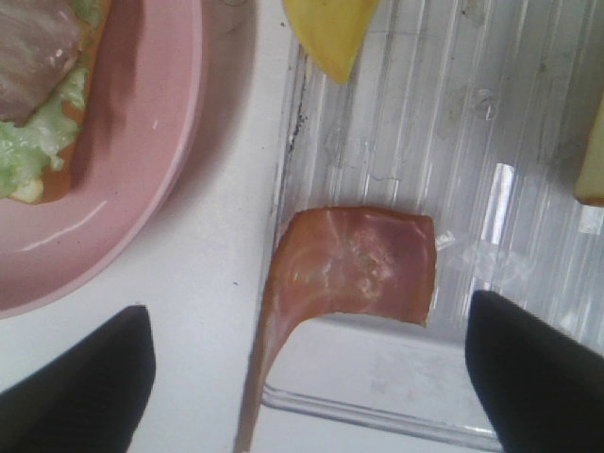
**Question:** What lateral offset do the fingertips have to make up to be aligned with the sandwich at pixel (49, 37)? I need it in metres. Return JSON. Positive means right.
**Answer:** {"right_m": -0.082}

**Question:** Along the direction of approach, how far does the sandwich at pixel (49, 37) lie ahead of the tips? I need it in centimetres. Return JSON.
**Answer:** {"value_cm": 6.7}

